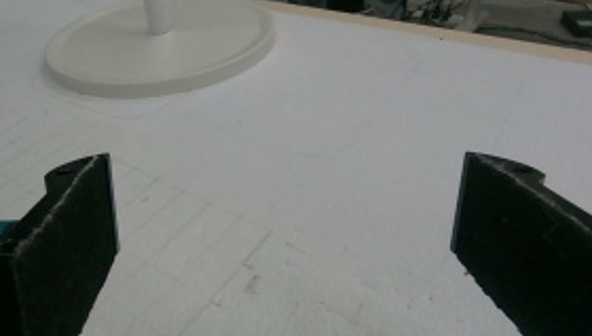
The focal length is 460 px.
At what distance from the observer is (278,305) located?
19.4 cm

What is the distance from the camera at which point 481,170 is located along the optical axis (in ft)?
0.32

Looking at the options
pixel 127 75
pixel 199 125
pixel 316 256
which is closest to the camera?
pixel 316 256

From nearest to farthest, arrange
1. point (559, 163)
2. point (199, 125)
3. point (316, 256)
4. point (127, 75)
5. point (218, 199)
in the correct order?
point (316, 256)
point (218, 199)
point (559, 163)
point (199, 125)
point (127, 75)

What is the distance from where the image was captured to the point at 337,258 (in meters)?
0.21

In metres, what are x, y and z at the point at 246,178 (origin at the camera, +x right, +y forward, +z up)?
(-0.029, 0.259, -0.006)

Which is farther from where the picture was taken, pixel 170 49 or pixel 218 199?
pixel 170 49

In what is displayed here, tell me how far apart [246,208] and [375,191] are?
0.225ft

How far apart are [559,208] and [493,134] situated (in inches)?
8.96

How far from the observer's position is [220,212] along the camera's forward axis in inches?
9.33

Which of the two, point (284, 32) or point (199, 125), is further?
point (284, 32)

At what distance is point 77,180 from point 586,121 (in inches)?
12.13

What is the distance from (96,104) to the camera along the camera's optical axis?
1.073ft

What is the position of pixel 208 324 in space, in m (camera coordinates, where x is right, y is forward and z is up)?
(-0.036, 0.185, -0.064)

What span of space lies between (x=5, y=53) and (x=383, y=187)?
37.9cm

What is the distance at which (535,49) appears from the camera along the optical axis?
0.38 m

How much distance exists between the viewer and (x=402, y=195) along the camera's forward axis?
0.810 feet

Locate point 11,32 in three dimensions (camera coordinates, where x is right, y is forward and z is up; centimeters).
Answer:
(-30.1, 45.0, 14.4)

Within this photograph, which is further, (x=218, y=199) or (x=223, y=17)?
(x=223, y=17)

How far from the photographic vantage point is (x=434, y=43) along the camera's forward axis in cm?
39.4

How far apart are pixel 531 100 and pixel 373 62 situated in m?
0.11

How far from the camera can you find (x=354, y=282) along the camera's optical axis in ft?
0.67

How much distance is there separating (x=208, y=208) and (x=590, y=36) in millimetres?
2116
